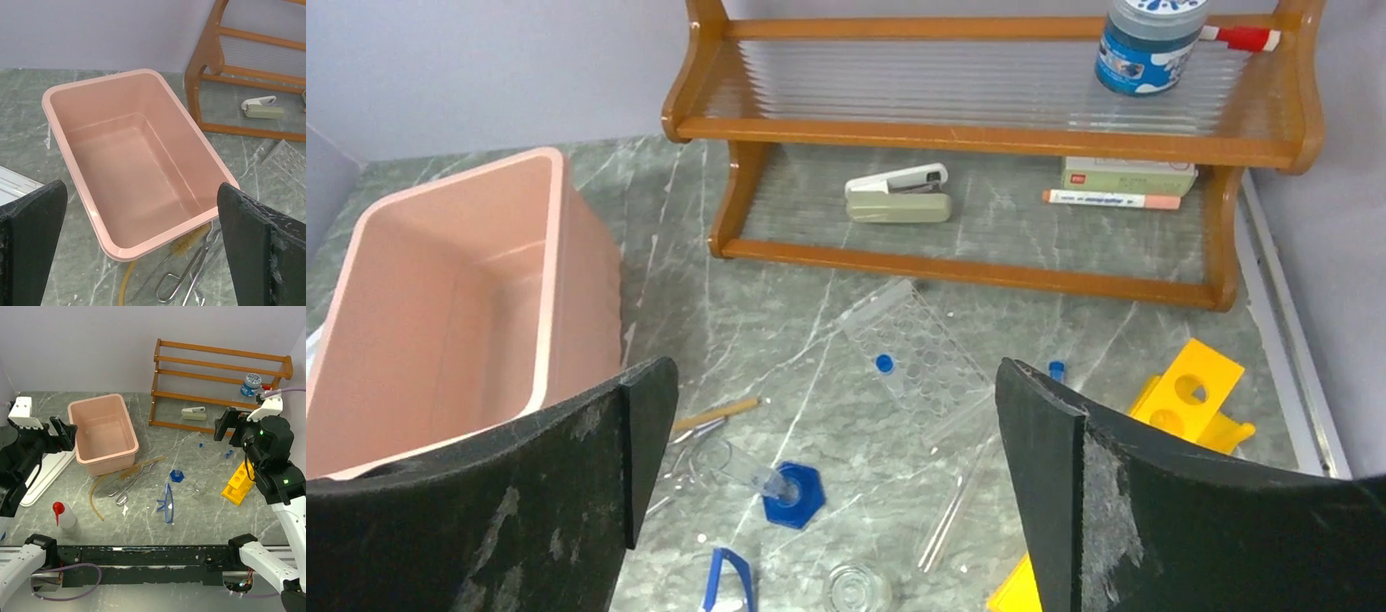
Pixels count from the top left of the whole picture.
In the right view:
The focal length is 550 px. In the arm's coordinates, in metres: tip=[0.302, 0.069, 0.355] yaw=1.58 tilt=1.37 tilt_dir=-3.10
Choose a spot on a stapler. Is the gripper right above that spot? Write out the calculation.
Stapler: pixel (896, 194)
Spot straight below the gripper: (921, 528)
Error right in the picture ≈ -0.006 m
Error up in the picture ≈ 0.306 m
Picture right, in the arm's axes = (cos(yaw), sin(yaw)) = (cos(1.58), sin(1.58)) = (-0.009, 1.000)
Picture up, in the arm's axes = (-sin(yaw), cos(yaw)) = (-1.000, -0.009)
Move = error right × picture right + error up × picture up = -0.006 × (-0.009, 1.000) + 0.306 × (-1.000, -0.009) = (-0.306, -0.009) m
Target = tip + move = (0.302, 0.069) + (-0.306, -0.009) = (-0.004, 0.060) m
Length of the move = √((-0.306)² + (-0.009)²) = 0.306 m
Lined up (within 0.02 m)? 0.306 ≥ 0.02, so no
